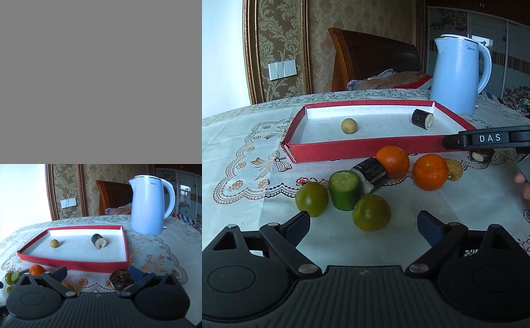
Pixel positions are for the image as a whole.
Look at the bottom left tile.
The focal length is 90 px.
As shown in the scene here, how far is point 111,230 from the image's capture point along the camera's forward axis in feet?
1.103

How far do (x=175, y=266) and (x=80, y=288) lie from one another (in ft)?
0.751

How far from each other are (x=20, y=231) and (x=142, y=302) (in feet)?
2.675

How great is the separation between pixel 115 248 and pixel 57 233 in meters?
0.260

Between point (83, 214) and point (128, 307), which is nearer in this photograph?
point (128, 307)

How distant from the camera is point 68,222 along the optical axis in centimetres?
54.0

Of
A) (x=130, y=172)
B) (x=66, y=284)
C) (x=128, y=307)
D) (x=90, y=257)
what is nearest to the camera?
(x=128, y=307)

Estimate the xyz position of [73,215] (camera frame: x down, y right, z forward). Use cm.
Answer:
(-32.1, -28.4, 101.4)

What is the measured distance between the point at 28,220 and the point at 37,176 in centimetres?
47.9

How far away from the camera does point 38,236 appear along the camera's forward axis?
12.84 inches

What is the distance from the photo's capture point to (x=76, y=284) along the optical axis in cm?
17.0

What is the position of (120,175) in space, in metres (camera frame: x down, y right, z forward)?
(-1.175, 0.380, 1.277)

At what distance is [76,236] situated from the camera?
35.5cm

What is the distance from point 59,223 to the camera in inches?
22.02

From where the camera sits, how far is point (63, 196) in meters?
0.854

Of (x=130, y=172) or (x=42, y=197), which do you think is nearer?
(x=42, y=197)

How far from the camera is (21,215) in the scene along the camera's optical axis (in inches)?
27.03
